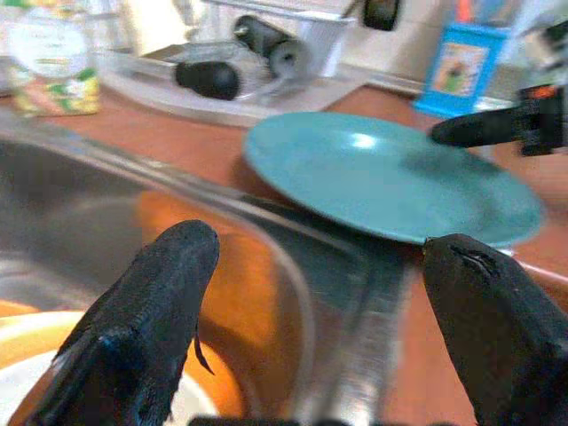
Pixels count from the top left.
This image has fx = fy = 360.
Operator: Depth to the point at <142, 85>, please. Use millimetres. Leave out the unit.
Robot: 428
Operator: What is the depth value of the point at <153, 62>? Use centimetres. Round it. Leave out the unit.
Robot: 44
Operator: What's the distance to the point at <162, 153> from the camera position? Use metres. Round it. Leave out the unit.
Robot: 0.32
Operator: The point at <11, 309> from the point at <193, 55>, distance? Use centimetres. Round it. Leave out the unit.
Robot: 38
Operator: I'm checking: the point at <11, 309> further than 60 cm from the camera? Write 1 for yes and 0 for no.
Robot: 0
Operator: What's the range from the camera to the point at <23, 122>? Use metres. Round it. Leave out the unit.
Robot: 0.32
